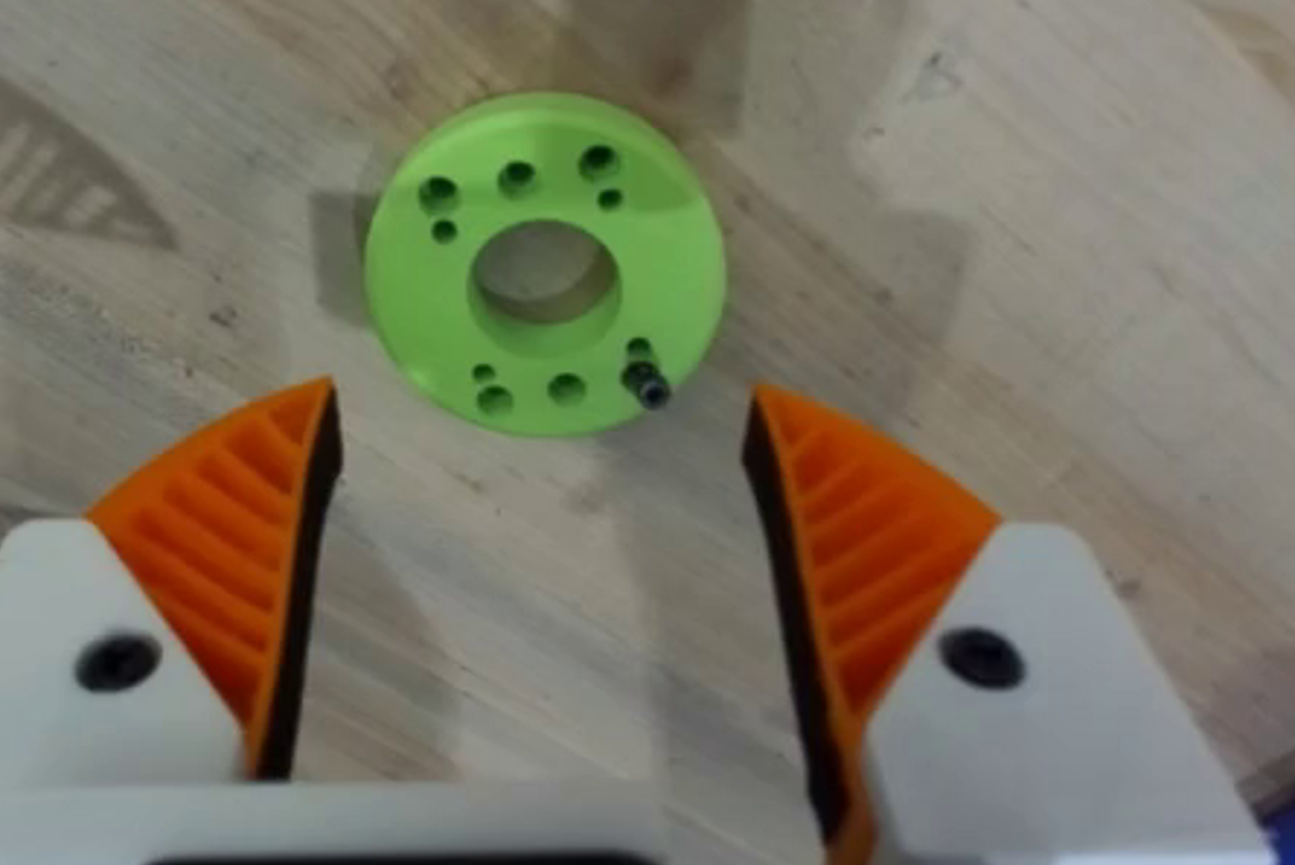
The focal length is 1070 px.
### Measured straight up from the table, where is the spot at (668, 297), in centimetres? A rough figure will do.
2 cm

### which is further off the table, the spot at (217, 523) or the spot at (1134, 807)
the spot at (1134, 807)

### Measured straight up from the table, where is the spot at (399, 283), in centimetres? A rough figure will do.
2 cm

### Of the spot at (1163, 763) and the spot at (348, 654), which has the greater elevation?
the spot at (1163, 763)

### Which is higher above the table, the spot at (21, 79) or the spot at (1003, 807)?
the spot at (1003, 807)

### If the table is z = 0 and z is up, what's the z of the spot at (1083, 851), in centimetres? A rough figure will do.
20 cm

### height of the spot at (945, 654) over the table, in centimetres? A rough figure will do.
18 cm

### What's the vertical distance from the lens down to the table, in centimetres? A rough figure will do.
25 cm

